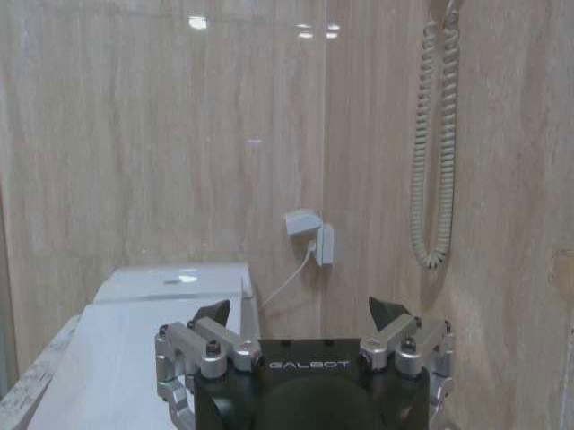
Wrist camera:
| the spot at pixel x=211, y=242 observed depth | 1006 millimetres. |
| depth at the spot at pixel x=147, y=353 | 583 millimetres. |
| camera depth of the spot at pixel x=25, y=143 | 905 millimetres. |
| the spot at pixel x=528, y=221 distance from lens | 274 millimetres. |
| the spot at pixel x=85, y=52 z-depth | 901 millimetres. |
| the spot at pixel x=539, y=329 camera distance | 262 millimetres. |
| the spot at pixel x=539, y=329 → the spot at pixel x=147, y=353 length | 623 millimetres. |
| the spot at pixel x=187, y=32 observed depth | 927 millimetres. |
